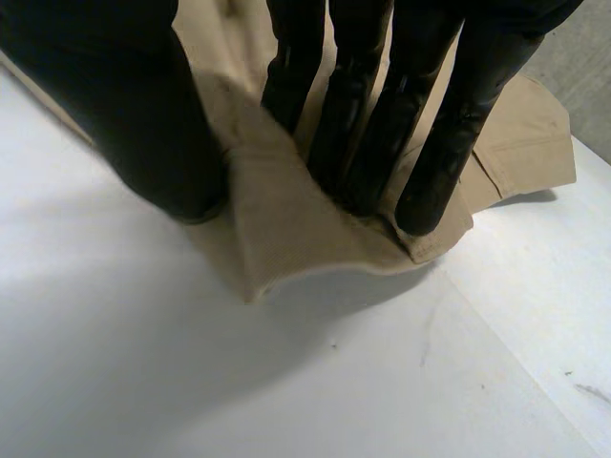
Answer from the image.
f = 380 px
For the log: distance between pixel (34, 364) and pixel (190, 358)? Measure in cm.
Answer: I'd say 3.5 centimeters.
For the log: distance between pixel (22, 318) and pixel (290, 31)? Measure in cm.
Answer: I'd say 11.5 centimeters.
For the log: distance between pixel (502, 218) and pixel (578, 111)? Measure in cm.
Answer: I'd say 46.6 centimeters.
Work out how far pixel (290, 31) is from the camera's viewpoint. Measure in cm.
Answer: Approximately 12.6 centimeters.
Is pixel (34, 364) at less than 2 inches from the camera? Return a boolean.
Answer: false
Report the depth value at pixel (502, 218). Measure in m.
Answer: The depth is 0.238 meters.
